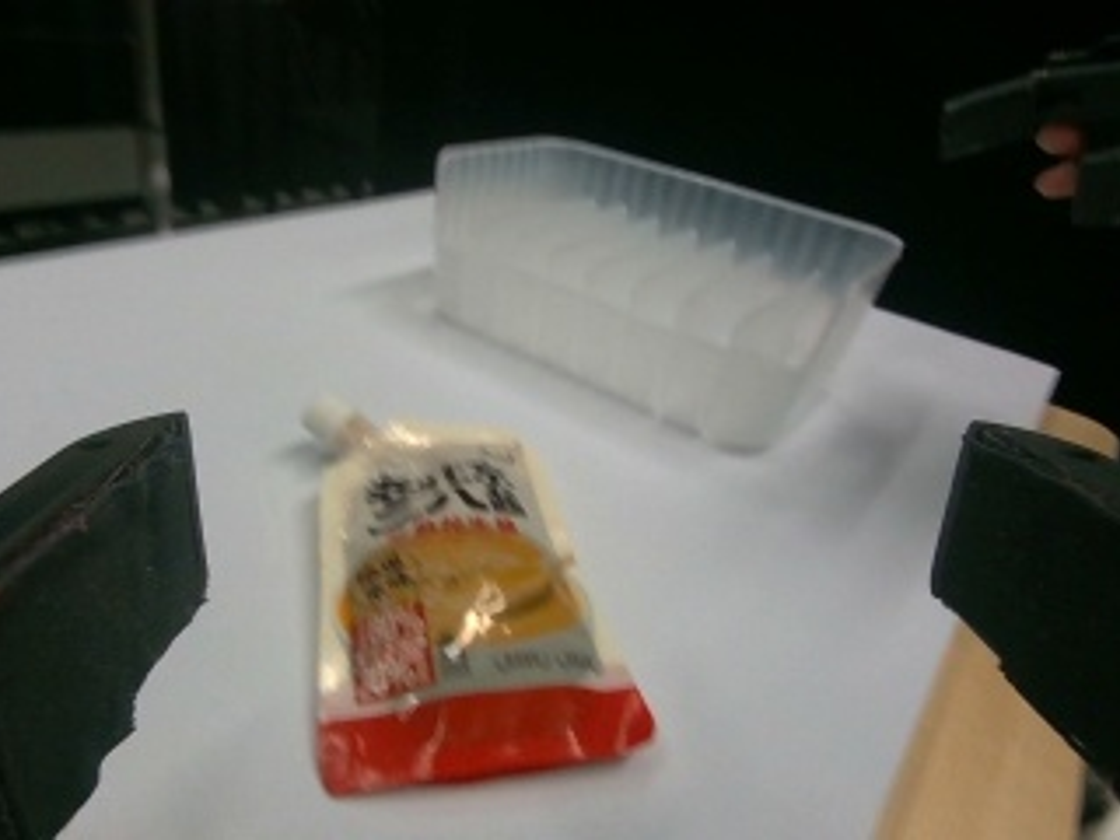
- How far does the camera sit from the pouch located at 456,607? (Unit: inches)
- 9.2 in
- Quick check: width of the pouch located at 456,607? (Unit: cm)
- 8.7 cm
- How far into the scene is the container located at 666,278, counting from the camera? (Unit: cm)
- 38.7 cm
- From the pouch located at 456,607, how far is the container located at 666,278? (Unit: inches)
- 8.8 in
